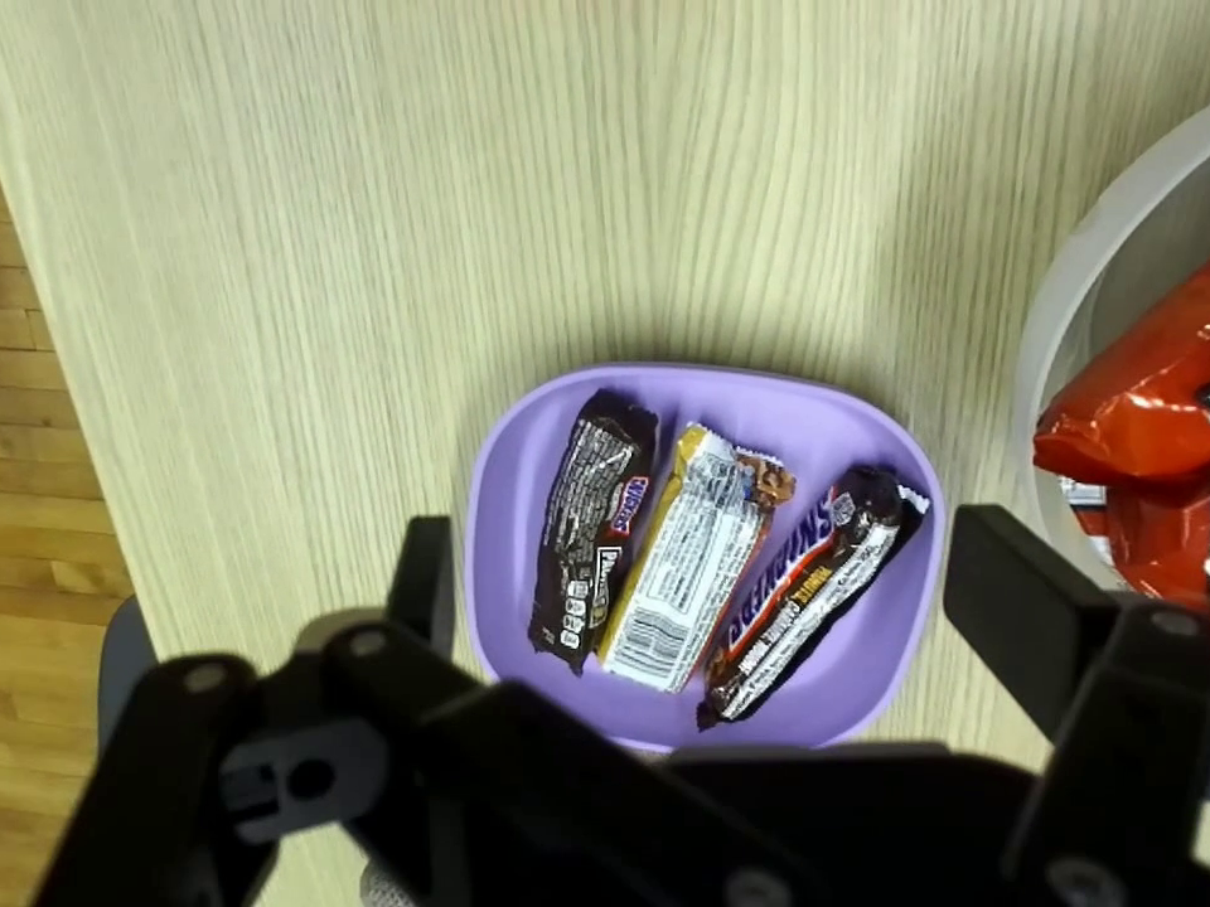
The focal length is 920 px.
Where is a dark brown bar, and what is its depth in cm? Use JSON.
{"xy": [594, 529], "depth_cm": 37.3}
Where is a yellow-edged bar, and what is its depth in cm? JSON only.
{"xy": [685, 561], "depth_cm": 37.0}
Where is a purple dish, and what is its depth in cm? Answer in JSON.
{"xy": [502, 542], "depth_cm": 40.4}
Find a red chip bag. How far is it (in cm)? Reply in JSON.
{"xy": [1175, 389], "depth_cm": 25.2}
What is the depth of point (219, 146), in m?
0.36
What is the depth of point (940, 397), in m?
0.35
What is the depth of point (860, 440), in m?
0.36
